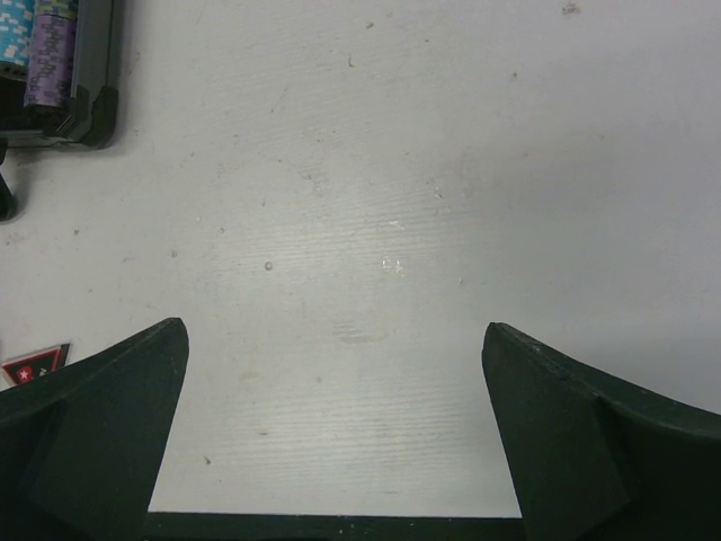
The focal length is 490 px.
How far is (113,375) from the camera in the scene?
0.099 m

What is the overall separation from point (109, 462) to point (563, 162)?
0.296 m

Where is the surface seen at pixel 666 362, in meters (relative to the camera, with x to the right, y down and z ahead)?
(0.179, 0.054, 0.289)

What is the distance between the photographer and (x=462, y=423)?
0.313m

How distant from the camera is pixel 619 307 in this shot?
297 mm

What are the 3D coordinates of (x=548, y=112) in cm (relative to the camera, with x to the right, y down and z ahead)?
(11.9, -10.0, 31.2)

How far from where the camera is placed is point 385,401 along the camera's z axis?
32.5 centimetres

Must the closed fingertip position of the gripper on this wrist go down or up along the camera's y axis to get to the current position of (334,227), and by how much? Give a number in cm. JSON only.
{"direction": "up", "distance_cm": 4.8}

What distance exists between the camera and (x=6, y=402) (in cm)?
8.0

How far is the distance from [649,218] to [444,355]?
0.486 ft

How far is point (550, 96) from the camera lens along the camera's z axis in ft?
1.025

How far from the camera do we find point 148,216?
1.222ft

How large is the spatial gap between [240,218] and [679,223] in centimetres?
28.3

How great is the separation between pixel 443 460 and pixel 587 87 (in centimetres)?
25.2

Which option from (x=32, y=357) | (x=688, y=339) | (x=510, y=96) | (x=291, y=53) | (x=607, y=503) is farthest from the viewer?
(x=32, y=357)

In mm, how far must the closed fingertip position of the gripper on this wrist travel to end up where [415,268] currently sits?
183

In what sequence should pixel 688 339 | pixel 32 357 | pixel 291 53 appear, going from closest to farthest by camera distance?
pixel 688 339
pixel 291 53
pixel 32 357

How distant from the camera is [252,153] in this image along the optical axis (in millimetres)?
356

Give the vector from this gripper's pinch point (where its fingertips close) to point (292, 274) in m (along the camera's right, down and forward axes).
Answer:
(-0.040, -0.015, 0.195)

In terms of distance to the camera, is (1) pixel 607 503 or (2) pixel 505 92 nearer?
(1) pixel 607 503

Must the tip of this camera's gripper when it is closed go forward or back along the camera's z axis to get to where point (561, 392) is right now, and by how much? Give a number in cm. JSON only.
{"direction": "back", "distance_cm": 5.1}

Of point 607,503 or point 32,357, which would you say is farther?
point 32,357

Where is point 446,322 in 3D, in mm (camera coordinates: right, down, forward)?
(55, 34, 319)

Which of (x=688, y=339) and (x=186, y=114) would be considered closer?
(x=688, y=339)

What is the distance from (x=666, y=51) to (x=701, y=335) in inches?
6.73

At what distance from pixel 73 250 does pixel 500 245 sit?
33.0 cm

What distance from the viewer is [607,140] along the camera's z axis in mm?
303
